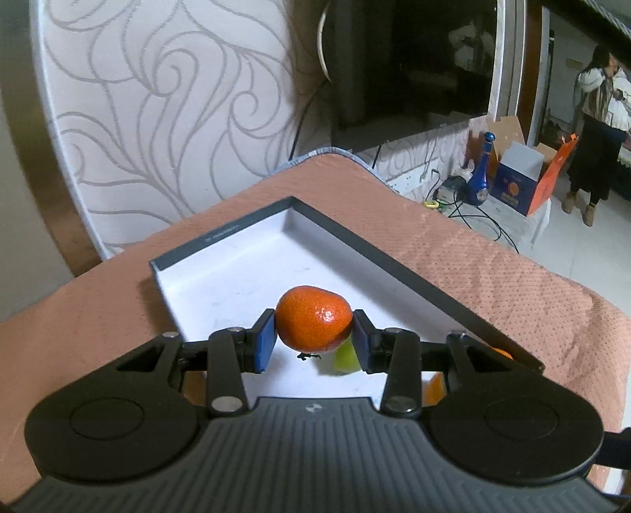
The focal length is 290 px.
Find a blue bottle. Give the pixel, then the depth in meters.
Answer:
[483, 174], 1.031 meters

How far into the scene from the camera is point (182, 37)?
325mm

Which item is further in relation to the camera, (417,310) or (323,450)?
(417,310)

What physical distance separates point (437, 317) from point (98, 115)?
484 mm

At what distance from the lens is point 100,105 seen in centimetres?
29.9

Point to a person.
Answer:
(592,118)

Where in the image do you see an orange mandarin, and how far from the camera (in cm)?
(314, 318), 13.0 cm

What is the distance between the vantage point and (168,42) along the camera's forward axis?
316mm

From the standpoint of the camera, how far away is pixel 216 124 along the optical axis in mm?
447

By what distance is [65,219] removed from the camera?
28.8 cm

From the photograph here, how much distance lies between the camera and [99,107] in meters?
0.299

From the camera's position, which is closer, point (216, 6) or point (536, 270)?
point (536, 270)

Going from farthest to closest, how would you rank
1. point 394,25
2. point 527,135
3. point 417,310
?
point 527,135 > point 394,25 > point 417,310

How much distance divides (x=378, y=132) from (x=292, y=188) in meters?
0.287

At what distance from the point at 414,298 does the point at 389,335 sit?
0.140 meters

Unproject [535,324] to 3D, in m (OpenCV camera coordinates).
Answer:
(0.214, 0.074, 0.221)

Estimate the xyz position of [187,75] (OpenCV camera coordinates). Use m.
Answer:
(-0.197, -0.269, 0.368)

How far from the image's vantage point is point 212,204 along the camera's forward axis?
0.516m

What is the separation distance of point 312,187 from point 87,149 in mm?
356

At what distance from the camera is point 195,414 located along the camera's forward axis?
55 mm

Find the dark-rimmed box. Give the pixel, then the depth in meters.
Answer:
(355, 242), 0.272 meters
